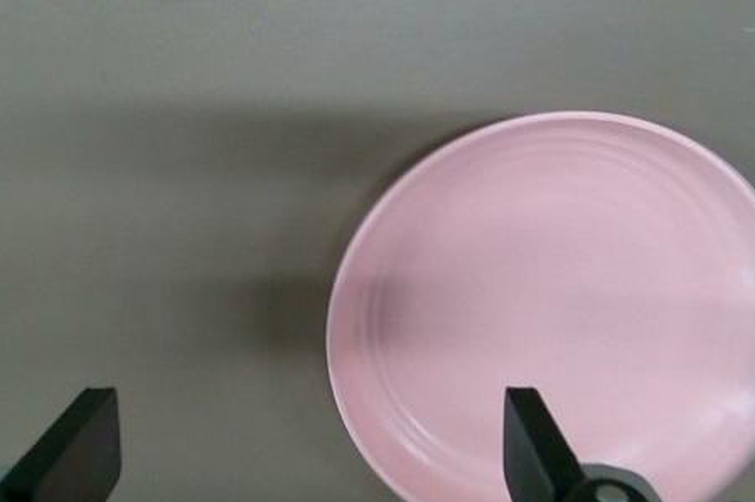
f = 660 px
> Would the gripper's fingertips be short of the pink plate @ x=578, y=256 after a 8.3 inches push forward?
No
> Which way — left or right — should the gripper slide to line up with the pink plate @ x=578, y=256?
Right
